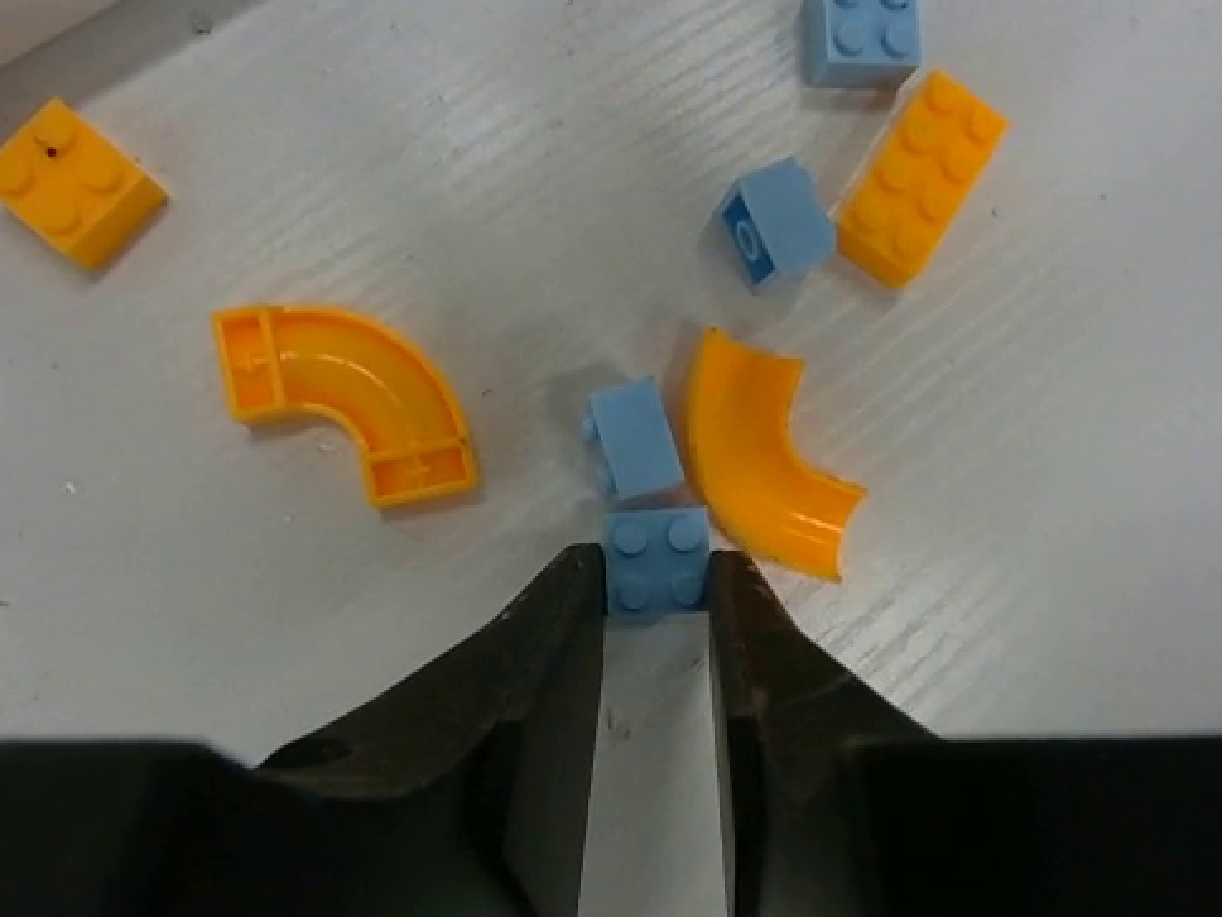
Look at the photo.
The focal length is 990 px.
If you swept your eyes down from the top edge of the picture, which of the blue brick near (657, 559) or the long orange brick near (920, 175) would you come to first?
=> The long orange brick.
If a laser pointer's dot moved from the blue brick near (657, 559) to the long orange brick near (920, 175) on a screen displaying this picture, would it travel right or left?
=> Right.
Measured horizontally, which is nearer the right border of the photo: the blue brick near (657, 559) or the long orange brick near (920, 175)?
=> The long orange brick.
